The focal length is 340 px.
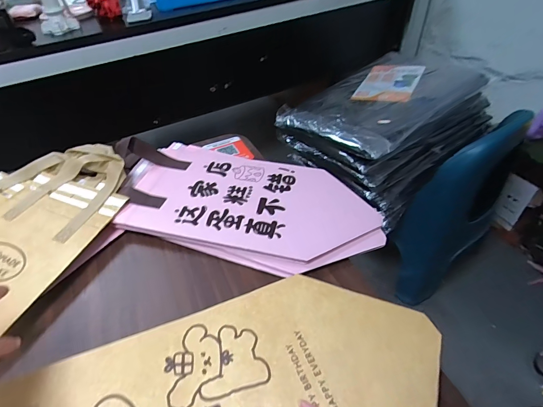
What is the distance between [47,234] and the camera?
1.498ft

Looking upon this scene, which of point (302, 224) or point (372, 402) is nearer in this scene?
point (372, 402)

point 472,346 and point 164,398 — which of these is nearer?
point 164,398

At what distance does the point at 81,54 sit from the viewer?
1038mm

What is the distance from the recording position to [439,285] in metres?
1.098

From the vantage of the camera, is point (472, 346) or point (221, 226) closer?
point (221, 226)

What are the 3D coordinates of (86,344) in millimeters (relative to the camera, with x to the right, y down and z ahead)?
(-213, 162, 368)

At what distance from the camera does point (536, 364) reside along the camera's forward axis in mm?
957

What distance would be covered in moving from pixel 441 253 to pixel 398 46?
3.191ft

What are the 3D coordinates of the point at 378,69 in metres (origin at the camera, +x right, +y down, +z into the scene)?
(0.310, -0.393, 1.023)

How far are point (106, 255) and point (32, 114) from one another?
970 mm

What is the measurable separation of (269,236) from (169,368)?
0.686 ft

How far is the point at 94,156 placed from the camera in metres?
0.562

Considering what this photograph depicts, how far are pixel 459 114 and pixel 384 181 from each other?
0.852 ft

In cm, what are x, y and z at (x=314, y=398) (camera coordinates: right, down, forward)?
(3.7, 17.1, 30.2)

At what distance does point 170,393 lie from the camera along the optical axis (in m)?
0.299

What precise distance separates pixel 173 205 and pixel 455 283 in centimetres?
97.1

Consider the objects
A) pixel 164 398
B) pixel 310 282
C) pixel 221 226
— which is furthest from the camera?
pixel 221 226

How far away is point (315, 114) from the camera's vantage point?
883mm

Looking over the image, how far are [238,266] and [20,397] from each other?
10.41 inches

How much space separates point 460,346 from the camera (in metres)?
1.010

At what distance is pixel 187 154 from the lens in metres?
0.621

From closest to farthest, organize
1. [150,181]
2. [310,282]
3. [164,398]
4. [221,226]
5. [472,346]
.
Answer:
[164,398]
[310,282]
[221,226]
[150,181]
[472,346]
